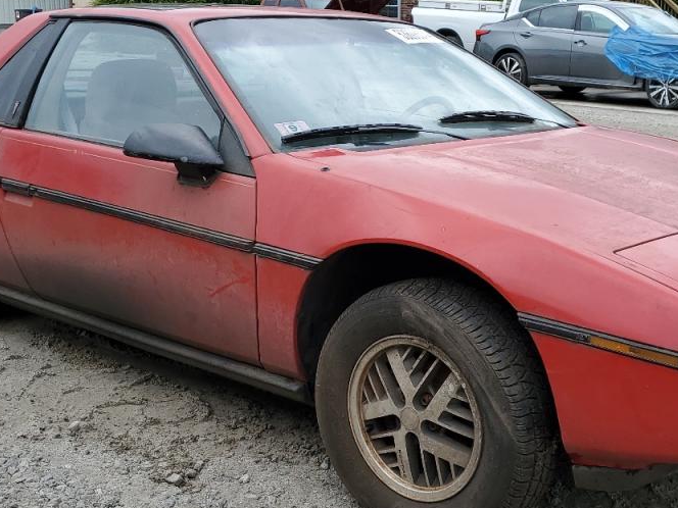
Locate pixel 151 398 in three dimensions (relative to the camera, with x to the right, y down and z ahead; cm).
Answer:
(-68, 52, 381)

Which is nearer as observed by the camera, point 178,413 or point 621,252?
point 621,252

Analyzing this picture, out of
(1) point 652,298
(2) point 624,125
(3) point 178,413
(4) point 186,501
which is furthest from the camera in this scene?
(2) point 624,125

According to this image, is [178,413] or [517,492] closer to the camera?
[517,492]

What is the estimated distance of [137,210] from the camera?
135 inches

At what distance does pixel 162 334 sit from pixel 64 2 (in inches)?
1418

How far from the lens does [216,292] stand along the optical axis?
10.6ft

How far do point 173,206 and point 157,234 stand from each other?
0.12 meters

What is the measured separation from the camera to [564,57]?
14.7 metres

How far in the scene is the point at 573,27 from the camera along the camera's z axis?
1482 cm

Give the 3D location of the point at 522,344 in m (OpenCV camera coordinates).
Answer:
(0.46, 0.22, 2.54)

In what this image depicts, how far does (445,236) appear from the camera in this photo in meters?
2.62

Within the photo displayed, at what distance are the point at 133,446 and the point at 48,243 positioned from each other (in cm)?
87

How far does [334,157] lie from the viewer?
9.97 feet

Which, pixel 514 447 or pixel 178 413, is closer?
pixel 514 447

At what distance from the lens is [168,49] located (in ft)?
11.7

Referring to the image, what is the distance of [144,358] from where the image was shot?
4229 millimetres

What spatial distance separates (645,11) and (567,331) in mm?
13913

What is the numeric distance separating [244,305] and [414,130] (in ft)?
2.61

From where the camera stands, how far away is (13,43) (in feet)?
13.8

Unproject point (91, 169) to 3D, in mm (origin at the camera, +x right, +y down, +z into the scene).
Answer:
(-842, -288, 3599)

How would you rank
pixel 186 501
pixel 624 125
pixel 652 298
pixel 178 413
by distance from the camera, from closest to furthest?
pixel 652 298 < pixel 186 501 < pixel 178 413 < pixel 624 125

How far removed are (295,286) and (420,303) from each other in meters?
0.48
